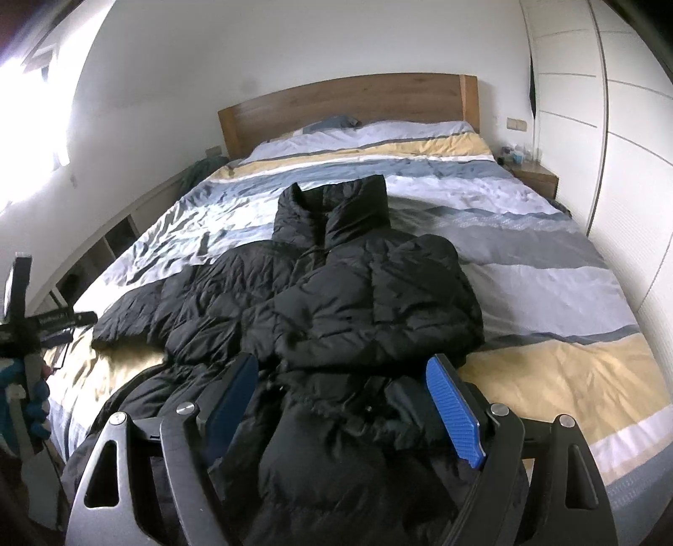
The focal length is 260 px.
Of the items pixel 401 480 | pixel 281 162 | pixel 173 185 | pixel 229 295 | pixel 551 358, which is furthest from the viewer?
pixel 173 185

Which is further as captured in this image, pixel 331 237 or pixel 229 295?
pixel 331 237

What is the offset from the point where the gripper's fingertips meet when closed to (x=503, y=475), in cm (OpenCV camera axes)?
(3.9, 1.1, -8.7)

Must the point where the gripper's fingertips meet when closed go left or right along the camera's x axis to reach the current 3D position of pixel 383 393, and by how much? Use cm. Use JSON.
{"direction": "right", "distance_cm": 4.0}

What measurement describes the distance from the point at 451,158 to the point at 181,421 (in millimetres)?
1388

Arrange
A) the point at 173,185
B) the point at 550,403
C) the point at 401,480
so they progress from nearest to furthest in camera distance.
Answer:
the point at 401,480, the point at 550,403, the point at 173,185

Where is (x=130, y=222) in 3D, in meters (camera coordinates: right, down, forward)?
(-1.509, -0.455, 1.344)

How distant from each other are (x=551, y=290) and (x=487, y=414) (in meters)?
0.452

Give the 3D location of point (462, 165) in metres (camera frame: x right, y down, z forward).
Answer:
(0.545, -0.554, 0.999)

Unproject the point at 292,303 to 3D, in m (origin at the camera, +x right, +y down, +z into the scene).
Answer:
(-0.068, 0.023, 0.344)

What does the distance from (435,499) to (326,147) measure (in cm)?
157.6

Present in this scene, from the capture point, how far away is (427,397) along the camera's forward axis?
22.5 cm

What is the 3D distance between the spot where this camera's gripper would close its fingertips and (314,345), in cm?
16.1

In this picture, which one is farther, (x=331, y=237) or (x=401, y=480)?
(x=331, y=237)

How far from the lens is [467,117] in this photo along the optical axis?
1.290 metres

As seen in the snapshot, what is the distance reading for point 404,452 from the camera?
193 millimetres

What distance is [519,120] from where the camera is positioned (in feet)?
4.051

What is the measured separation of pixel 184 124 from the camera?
153.4 cm

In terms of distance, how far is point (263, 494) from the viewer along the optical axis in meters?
0.162

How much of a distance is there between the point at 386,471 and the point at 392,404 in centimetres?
6.8

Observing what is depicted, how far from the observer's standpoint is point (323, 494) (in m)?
0.161

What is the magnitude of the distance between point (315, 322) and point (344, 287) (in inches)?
2.29

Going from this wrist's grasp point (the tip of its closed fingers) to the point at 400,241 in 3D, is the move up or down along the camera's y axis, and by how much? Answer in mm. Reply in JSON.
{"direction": "up", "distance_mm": 116}

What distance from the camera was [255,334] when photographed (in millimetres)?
333

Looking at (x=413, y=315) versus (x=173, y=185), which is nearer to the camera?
(x=413, y=315)

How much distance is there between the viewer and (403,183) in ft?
2.776
